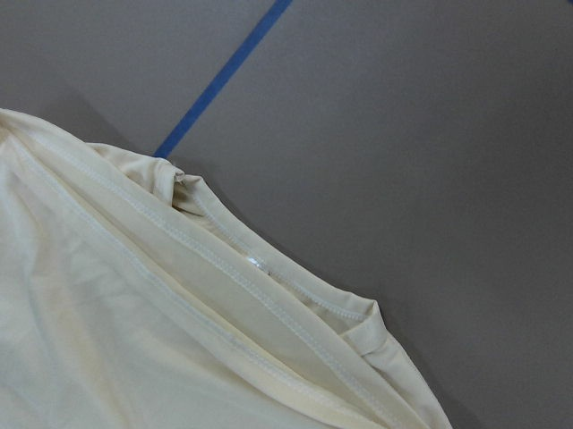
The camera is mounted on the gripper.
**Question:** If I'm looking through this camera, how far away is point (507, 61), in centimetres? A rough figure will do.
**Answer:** 26

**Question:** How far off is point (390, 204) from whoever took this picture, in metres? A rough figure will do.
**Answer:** 0.27

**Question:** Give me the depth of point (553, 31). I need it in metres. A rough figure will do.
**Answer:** 0.25

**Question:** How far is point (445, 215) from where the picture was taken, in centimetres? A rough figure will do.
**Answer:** 26

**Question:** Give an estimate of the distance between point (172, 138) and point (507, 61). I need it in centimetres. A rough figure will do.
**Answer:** 23

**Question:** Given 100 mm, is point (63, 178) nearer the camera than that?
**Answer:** No

